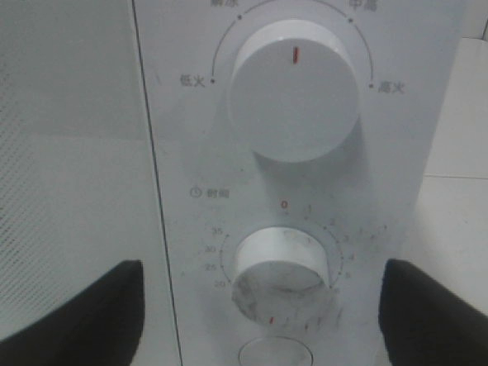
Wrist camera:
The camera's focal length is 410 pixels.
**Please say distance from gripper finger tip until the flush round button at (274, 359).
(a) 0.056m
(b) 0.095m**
(b)

